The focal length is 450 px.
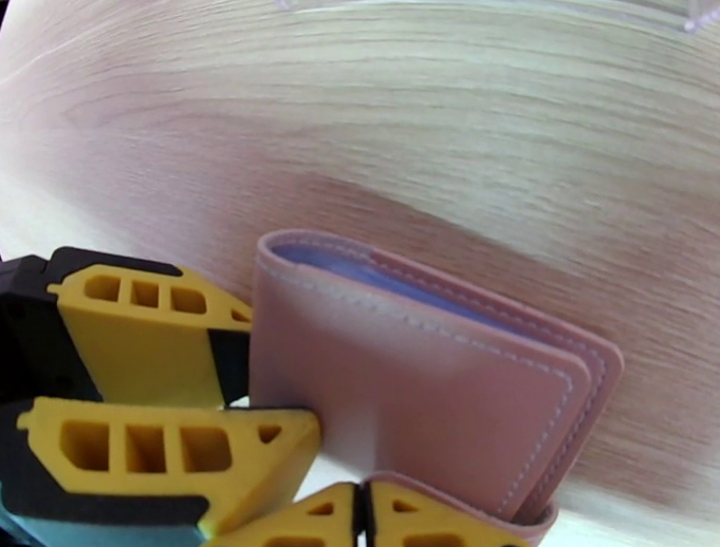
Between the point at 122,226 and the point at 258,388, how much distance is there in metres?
0.094

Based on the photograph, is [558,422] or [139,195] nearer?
[558,422]

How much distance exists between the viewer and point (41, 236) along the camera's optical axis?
0.213 m

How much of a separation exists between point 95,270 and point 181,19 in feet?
0.263

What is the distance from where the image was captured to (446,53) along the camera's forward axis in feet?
0.256

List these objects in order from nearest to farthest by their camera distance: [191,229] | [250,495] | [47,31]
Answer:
[250,495]
[191,229]
[47,31]

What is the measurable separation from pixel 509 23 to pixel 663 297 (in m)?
0.059

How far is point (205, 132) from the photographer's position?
0.117 meters

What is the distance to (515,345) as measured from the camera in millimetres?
73

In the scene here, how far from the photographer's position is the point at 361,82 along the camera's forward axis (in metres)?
0.089

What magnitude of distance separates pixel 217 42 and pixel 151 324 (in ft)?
0.255

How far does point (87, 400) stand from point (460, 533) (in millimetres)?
102

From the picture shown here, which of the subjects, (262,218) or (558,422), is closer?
(558,422)

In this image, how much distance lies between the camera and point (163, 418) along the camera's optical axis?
76mm

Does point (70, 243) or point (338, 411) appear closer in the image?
point (338, 411)

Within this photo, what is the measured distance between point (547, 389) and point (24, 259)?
0.413 feet

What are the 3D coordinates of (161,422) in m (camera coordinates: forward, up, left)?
(0.075, -0.028, 0.038)

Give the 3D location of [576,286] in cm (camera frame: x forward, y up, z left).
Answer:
(7.7, -0.2, -4.1)

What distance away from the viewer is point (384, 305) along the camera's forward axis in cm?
8.2

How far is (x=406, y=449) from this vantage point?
0.087m

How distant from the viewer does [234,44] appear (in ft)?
0.342

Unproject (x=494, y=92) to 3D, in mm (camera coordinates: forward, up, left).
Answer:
(76, 34, -25)

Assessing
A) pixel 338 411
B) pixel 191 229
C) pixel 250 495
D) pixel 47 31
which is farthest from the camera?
pixel 47 31
